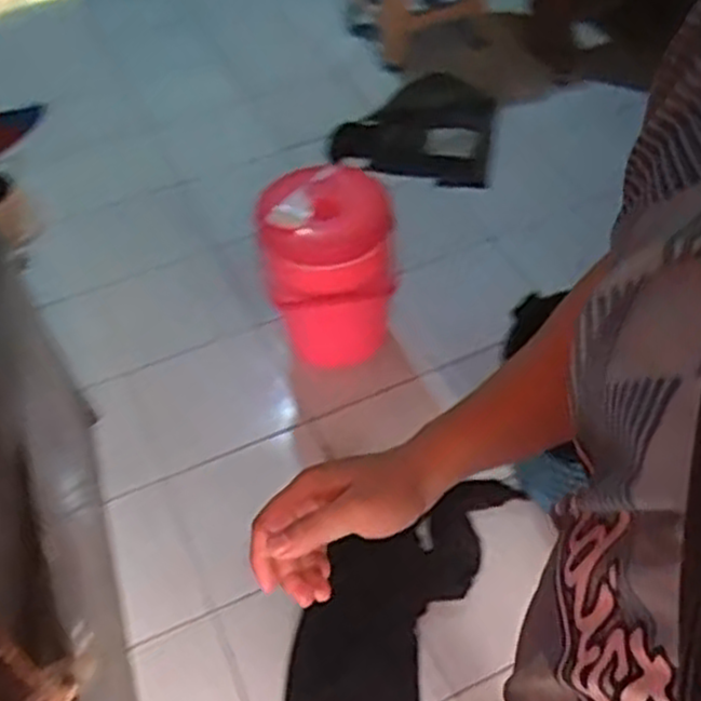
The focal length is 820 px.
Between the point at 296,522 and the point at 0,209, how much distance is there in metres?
1.74

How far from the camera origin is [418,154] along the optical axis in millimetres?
2186

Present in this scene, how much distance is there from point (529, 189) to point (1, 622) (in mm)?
1716

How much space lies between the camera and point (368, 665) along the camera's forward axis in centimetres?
128.3

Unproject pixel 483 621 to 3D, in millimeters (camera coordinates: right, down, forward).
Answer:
(213, 435, 1320)

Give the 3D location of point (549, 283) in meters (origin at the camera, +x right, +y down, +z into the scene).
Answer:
(0.491, -0.165, 2.034)

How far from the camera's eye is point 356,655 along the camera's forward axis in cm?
128.4

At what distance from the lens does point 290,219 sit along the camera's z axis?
1.48m

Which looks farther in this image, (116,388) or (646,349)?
(116,388)

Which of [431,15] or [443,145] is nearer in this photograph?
[443,145]

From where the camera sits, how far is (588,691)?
0.31 metres

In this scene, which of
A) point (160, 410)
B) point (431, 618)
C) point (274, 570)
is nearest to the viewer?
point (274, 570)

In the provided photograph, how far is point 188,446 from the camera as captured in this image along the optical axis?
1.69 meters

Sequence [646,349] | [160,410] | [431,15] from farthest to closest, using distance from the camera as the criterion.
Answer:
1. [431,15]
2. [160,410]
3. [646,349]

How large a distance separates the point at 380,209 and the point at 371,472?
108.7 centimetres

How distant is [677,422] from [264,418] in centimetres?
158.8

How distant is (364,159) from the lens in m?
2.15

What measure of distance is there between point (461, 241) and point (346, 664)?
3.815ft

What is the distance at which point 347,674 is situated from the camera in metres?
1.28

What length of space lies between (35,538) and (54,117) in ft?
5.67

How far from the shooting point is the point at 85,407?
1.68m

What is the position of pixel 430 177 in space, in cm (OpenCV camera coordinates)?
(20.8, -45.0, 214.9)

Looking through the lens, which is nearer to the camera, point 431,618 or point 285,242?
point 431,618
